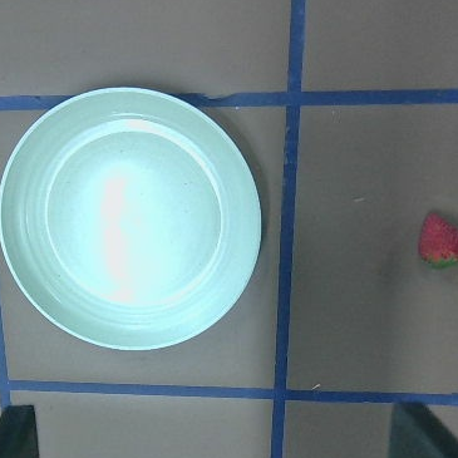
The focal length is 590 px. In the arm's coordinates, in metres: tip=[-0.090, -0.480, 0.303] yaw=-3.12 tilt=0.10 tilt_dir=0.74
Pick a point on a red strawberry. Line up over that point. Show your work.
Red strawberry: at (441, 247)
Where the gripper would land: (225, 217)
Gap right in the image ≈ 0.152 m
Gap up in the image ≈ -0.019 m
Image right, in the arm's axes = (cos(yaw), sin(yaw)) = (cos(-3.12), sin(-3.12)) = (-1.000, -0.022)
Image up, in the arm's axes = (-sin(yaw), cos(yaw)) = (0.022, -1.000)
Move = gap right * image right + gap up * image up = 0.152 * (-1.000, -0.022) + (-0.019) * (0.022, -1.000) = (-0.152, 0.016) m
New position = tip + move = (-0.090, -0.480) + (-0.152, 0.016) = (-0.242, -0.464) m
Distance to move = sqrt((-0.152)^2 + 0.016^2) = 0.153 m
Lined up to begin with (within 0.02 m)? 0.153 >= 0.02, so no
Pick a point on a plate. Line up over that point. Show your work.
Plate: at (128, 216)
Where the gripper would land: (225, 217)
Gap right in the image ≈ -0.074 m
Gap up in the image ≈ 0.001 m
Image right, in the arm's axes = (cos(yaw), sin(yaw)) = (cos(-3.12), sin(-3.12)) = (-1.000, -0.022)
Image up, in the arm's axes = (-sin(yaw), cos(yaw)) = (0.022, -1.000)
Move = gap right * image right + gap up * image up = -0.074 * (-1.000, -0.022) + 0.001 * (0.022, -1.000) = (0.074, 0.001) m
New position = tip + move = (-0.090, -0.480) + (0.074, 0.001) = (-0.016, -0.479) m
Distance to move = sqrt(0.074^2 + 0.001^2) = 0.074 m
Lined up to begin with (within 0.02 m)? 0.074 >= 0.02, so no
